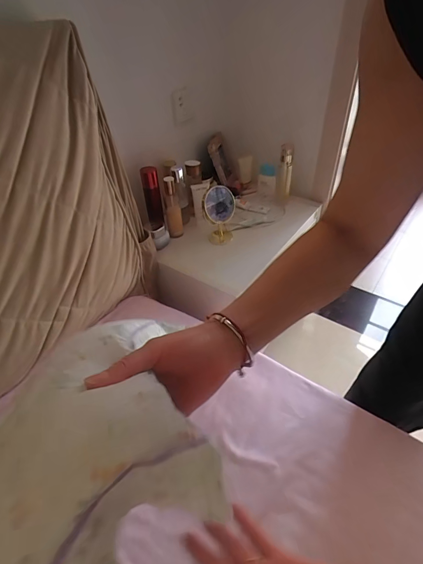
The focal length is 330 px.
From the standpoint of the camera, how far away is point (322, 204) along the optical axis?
1.04 m

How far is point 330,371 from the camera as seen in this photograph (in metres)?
1.09

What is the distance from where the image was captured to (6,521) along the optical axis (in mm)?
195

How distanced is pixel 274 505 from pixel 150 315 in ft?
1.57

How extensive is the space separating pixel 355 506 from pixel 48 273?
0.61 meters

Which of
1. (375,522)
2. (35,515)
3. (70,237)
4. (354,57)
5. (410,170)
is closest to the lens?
(35,515)

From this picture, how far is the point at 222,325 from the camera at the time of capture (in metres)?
0.31

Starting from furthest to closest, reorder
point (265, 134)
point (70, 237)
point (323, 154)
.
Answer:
point (265, 134) → point (323, 154) → point (70, 237)

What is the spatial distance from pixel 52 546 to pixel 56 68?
602 mm

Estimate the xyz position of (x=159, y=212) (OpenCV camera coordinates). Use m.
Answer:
(-0.152, -0.202, 0.945)

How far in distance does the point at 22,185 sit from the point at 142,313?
1.299 feet

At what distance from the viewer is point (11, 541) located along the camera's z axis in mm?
190

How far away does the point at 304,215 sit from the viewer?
1.01 meters

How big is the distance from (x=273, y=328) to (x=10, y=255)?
443 millimetres

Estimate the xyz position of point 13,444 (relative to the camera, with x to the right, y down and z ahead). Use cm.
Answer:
(-13.5, 11.1, 22.3)

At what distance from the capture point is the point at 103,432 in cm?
20.6

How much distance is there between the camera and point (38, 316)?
0.59m

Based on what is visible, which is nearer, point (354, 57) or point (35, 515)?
point (35, 515)

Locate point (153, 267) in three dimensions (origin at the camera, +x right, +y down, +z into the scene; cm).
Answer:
(-15.4, -3.9, 86.8)

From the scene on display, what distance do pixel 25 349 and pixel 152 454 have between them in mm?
500

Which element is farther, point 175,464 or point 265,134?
point 265,134

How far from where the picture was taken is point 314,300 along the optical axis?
351 millimetres

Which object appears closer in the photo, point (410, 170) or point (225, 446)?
point (410, 170)
